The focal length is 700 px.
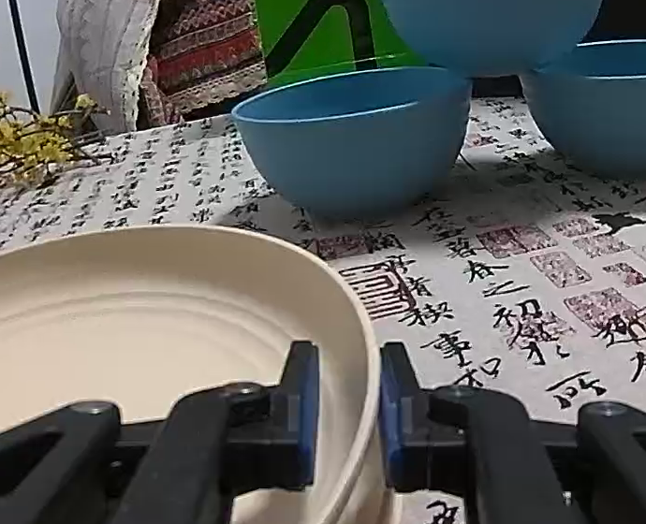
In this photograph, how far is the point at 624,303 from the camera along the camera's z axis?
11.10 inches

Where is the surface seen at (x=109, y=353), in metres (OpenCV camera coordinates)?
(-0.066, 0.029, 0.209)

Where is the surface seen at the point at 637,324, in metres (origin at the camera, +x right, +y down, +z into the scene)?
(0.129, 0.028, 0.267)

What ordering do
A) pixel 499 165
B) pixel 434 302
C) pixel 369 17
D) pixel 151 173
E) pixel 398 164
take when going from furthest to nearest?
pixel 369 17 > pixel 151 173 > pixel 499 165 > pixel 398 164 > pixel 434 302

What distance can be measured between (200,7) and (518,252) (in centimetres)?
102.1

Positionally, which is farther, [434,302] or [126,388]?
[434,302]

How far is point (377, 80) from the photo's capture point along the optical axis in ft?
1.623

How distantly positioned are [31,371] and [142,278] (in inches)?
1.90

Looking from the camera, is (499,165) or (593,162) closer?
(593,162)

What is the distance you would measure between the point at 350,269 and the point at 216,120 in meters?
0.490

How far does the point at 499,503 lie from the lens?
6.8cm

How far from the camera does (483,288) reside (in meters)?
0.320

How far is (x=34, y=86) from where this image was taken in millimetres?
1842

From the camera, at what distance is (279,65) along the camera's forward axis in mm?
705

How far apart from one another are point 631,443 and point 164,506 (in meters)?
0.054

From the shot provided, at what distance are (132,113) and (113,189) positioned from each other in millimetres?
539

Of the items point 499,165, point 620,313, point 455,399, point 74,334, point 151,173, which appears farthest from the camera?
point 151,173

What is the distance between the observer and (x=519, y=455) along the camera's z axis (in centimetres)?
7.8

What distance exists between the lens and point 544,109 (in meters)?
0.412

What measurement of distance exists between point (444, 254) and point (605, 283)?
0.090 m

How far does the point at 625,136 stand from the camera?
0.381m

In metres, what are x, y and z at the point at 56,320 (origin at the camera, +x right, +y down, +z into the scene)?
(-0.089, 0.021, 0.223)

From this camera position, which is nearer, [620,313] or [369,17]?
[620,313]
